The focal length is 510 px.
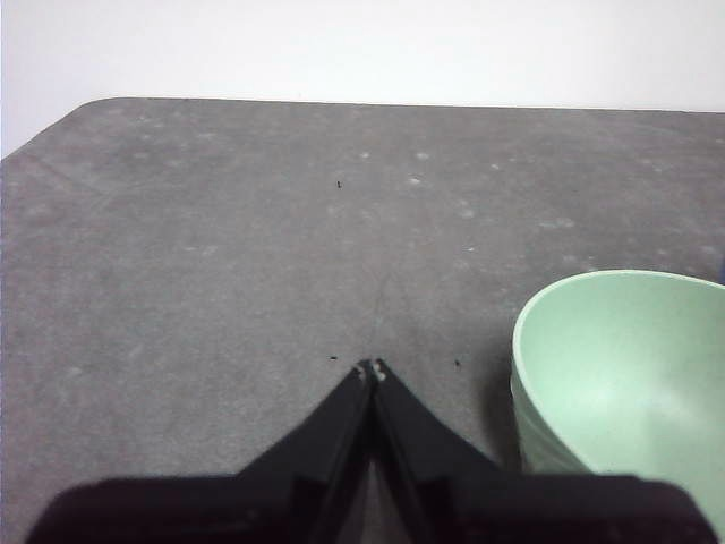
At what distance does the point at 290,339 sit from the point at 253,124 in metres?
0.425

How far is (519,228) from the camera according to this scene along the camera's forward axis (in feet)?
1.485

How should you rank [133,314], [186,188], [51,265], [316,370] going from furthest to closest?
[186,188], [51,265], [133,314], [316,370]

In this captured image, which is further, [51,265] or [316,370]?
[51,265]

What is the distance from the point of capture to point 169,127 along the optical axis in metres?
0.637

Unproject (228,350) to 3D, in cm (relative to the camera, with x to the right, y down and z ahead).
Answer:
(-8.6, 4.7, 31.0)

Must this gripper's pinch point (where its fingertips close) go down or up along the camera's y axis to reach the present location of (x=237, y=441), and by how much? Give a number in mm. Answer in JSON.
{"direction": "down", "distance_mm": 54}

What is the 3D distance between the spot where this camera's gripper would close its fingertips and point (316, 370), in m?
0.182

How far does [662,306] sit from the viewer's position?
0.261 metres

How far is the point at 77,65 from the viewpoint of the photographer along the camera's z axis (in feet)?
2.312

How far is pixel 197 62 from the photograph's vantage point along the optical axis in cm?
71.5

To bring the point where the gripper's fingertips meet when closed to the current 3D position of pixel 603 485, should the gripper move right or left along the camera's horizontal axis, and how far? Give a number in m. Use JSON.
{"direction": "right", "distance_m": 0.024}

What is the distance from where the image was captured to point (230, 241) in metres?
0.415

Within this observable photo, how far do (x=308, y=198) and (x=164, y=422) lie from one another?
0.270m

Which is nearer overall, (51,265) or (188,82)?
(51,265)

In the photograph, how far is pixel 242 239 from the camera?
42.0cm

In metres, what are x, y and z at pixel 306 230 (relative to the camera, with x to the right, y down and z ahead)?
(-0.055, -0.036, 0.436)

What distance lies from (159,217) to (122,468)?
0.839 ft

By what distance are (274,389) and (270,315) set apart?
0.217 ft

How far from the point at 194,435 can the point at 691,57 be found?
0.828 m

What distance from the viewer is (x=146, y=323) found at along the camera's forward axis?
1.076 feet

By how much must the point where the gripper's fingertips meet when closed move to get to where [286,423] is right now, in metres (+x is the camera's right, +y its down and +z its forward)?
(-0.045, 0.048, 0.143)

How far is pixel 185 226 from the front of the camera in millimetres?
434

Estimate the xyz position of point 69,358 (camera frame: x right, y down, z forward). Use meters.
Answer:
(-0.175, 0.050, 0.300)

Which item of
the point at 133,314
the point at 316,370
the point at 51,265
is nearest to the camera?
the point at 316,370

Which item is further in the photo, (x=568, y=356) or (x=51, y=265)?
(x=51, y=265)

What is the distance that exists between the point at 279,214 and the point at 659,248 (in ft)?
1.069
